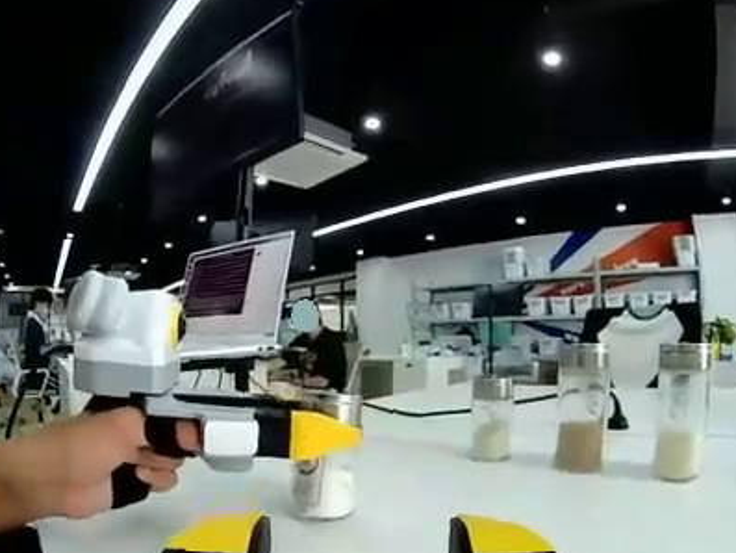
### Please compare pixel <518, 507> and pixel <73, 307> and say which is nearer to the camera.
pixel <73, 307>

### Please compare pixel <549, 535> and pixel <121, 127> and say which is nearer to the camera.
pixel <549, 535>

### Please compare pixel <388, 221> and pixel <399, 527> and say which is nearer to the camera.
pixel <399, 527>

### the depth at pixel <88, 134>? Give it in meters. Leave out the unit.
2.984

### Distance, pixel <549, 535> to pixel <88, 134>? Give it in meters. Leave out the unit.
4.331

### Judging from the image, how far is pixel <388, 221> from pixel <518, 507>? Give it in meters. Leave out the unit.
5.571

